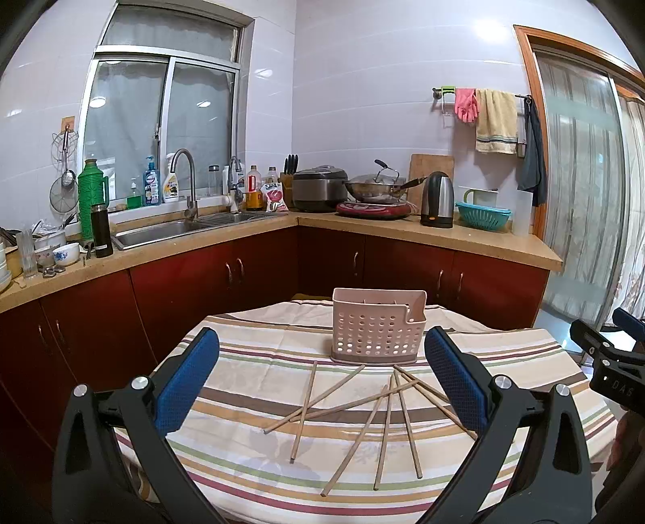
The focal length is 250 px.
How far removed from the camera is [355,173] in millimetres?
1534

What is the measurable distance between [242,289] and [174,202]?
2.245ft

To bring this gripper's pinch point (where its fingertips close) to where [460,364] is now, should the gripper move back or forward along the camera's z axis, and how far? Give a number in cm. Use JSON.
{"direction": "back", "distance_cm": 4.9}

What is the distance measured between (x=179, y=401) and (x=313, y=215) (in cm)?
116.0

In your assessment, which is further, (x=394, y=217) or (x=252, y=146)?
(x=252, y=146)

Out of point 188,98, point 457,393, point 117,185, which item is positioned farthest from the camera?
point 188,98

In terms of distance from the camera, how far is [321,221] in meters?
1.089

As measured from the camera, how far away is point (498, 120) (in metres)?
0.852

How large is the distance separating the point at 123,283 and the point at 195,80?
4.640ft

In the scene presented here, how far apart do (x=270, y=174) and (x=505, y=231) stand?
132.8 centimetres

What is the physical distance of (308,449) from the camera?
0.287 meters

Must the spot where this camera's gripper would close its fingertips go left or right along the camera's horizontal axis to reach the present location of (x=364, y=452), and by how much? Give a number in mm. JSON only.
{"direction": "right", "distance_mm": 60}

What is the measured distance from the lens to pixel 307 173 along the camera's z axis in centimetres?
122.0

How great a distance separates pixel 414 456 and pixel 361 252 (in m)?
0.811

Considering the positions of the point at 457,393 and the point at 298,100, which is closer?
the point at 457,393

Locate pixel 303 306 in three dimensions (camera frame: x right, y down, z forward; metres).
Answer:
(-0.058, 0.139, 0.743)

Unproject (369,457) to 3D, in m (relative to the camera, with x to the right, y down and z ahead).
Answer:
(0.067, 0.283, 0.270)

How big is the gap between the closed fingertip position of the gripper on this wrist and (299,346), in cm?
43.7

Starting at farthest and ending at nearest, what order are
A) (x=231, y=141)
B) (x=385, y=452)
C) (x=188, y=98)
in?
(x=231, y=141) > (x=188, y=98) > (x=385, y=452)

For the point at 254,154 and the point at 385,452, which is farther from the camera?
the point at 254,154

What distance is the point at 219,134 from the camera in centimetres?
143.3

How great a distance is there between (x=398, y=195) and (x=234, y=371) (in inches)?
40.97

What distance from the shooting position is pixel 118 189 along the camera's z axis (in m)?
0.969

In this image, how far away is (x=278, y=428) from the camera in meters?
0.322

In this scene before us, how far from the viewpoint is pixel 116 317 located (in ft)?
1.803

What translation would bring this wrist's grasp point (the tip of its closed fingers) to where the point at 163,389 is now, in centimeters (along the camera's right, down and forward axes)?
(-5.6, 1.0, -6.5)

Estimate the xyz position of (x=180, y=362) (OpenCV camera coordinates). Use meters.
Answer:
(-0.056, 0.040, 0.080)
